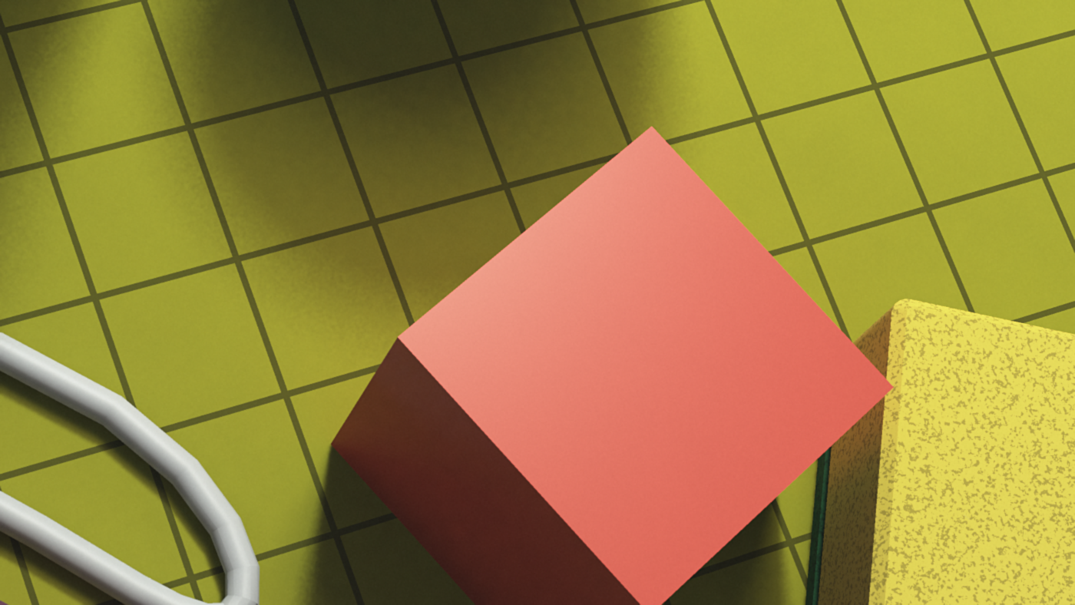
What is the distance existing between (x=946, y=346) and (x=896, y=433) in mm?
19

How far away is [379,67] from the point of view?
50.1 cm

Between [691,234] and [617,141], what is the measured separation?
7.0 cm

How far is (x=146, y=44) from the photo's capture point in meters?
0.491

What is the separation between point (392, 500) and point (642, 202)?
0.071 m

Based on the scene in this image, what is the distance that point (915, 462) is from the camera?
46.1 centimetres

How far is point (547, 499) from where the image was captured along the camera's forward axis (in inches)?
16.51

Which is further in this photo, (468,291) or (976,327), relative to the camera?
(976,327)

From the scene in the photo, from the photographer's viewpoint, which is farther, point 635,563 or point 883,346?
point 883,346

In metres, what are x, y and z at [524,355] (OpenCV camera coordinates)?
(-0.002, 0.008, 0.426)

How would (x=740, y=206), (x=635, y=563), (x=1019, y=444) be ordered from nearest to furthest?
(x=635, y=563) < (x=1019, y=444) < (x=740, y=206)

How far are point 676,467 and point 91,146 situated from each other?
12.5 cm

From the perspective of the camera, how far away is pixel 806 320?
1.446 feet

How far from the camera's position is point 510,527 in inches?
17.20

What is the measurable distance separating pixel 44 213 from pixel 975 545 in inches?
6.60

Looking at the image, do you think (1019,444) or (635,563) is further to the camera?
(1019,444)

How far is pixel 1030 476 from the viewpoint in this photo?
465mm

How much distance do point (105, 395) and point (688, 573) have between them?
0.349 feet

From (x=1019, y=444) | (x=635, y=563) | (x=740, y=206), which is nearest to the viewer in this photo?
(x=635, y=563)

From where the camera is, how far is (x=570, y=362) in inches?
16.85

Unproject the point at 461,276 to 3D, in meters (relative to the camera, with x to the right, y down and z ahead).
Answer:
(-0.014, -0.005, 0.491)

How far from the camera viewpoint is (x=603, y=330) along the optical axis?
16.98 inches

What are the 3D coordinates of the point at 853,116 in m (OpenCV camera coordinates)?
(0.060, -0.035, 0.522)
